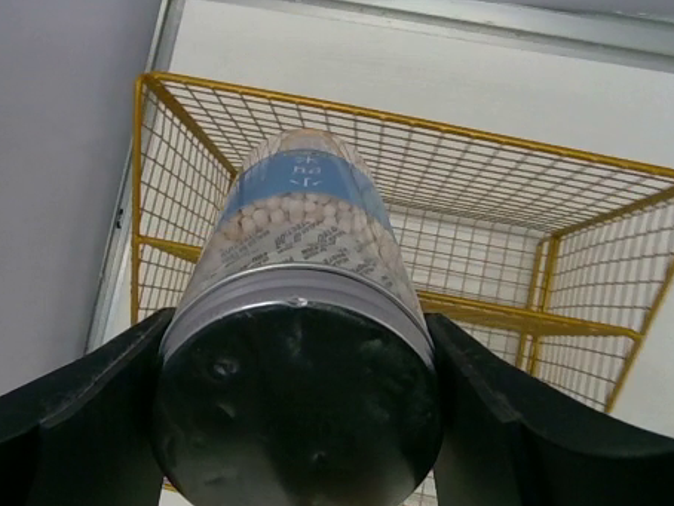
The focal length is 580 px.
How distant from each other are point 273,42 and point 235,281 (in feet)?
1.492

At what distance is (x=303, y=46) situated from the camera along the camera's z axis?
0.516 m

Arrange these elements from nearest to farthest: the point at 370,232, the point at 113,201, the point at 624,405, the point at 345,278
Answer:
1. the point at 345,278
2. the point at 370,232
3. the point at 624,405
4. the point at 113,201

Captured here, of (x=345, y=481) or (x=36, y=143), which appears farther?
(x=36, y=143)

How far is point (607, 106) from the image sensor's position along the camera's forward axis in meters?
0.493

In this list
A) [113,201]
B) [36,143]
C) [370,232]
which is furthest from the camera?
[113,201]

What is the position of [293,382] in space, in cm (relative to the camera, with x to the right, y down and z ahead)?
(-0.8, 2.3, 10.2)

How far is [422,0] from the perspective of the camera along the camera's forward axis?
52.6 cm

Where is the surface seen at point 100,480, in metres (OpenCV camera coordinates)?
(-0.038, 0.037, 0.092)

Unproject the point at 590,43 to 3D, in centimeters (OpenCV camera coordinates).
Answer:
(22.3, -18.5, 51.3)

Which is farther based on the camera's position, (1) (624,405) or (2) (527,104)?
(2) (527,104)

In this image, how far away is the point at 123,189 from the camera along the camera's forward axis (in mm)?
540

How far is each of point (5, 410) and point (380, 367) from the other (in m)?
0.059

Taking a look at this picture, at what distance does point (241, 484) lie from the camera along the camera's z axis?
0.361 feet

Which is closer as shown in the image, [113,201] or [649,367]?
[649,367]

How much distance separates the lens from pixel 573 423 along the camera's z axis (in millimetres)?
76

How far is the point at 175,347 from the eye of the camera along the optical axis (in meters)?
0.101

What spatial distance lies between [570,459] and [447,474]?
2.46 inches

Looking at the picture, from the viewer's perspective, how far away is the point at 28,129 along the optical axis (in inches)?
15.78

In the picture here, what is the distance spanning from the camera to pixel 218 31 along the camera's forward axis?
522mm

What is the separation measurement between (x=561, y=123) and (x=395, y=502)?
0.449 m

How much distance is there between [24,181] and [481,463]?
0.407 metres

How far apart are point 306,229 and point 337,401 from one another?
4.0 cm
